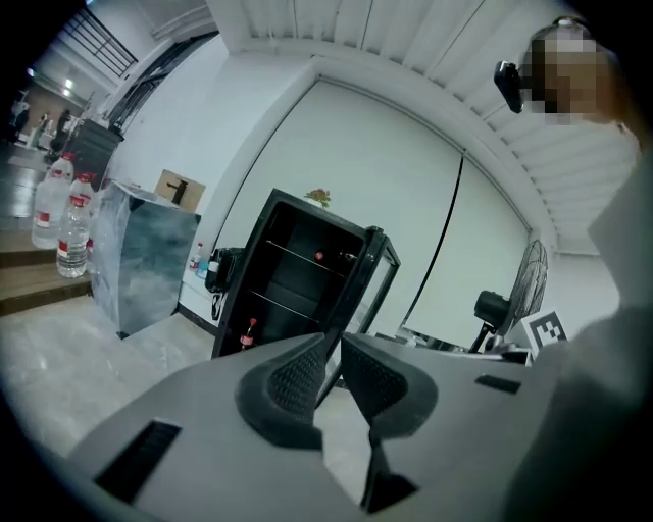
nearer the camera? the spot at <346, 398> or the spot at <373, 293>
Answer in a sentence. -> The spot at <373, 293> is closer.
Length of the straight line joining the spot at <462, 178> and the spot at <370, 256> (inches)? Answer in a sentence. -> I'd say 66.5 inches.
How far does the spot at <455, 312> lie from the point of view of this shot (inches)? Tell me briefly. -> 49.4 inches or so.
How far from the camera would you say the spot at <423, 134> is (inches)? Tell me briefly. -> Approximately 45.0 inches.
